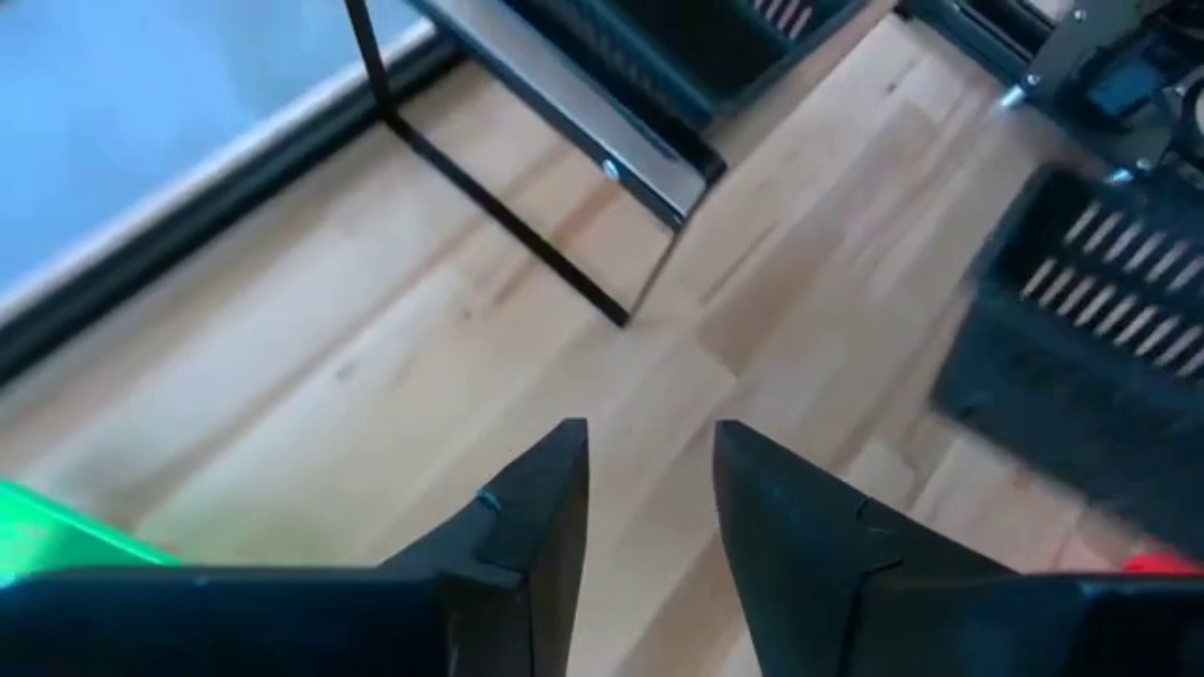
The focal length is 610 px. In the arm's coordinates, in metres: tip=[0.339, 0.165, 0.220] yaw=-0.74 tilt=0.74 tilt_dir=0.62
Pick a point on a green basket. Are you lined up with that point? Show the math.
Green basket: pixel (51, 538)
Where the gripper would land if lowered straight down: (546, 538)
Gap right in the picture ≈ -0.228 m
Gap up in the picture ≈ -0.002 m
Picture right, in the arm's axes = (cos(yaw), sin(yaw)) = (cos(-0.74), sin(-0.74)) = (0.738, -0.674)
Picture up, in the arm's axes = (-sin(yaw), cos(yaw)) = (0.674, 0.738)
Move = gap right × picture right + gap up × picture up = -0.228 × (0.738, -0.674) + (-0.002) × (0.674, 0.738) = (-0.170, 0.152) m
Goal = tip + move = (0.339, 0.165) + (-0.170, 0.152) = (0.169, 0.317) m
Distance to move = √((-0.170)² + 0.152²) = 0.228 m
Lined up (within 0.02 m)? 0.228 ≥ 0.02, so no
